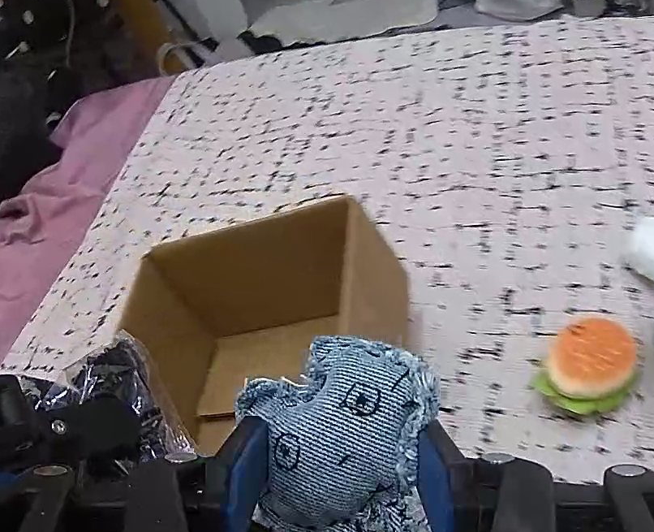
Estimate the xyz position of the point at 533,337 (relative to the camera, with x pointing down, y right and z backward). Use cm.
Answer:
(4.4, 12.9, -36.2)

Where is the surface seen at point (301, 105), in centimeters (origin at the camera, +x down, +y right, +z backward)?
(-17.8, -2.9, -66.0)

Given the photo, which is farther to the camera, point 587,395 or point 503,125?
point 503,125

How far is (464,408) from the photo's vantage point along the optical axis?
1.105 feet

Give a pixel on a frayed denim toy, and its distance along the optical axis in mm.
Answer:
[349, 425], 130 mm

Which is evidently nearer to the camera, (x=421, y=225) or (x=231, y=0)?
(x=421, y=225)

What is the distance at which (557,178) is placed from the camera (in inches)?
17.76

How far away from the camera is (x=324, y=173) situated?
55.5 cm

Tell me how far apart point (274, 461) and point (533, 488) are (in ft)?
0.214

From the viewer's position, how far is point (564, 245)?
1.330ft

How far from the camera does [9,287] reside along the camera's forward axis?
0.632m

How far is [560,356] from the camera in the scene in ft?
1.018

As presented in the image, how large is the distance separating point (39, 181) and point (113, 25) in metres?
0.916

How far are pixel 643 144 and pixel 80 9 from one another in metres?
1.458

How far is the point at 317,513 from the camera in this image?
5.08 inches

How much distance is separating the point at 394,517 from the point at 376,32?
68.69 inches

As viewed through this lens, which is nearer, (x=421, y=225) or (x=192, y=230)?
(x=421, y=225)

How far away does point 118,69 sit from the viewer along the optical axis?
150.1 cm
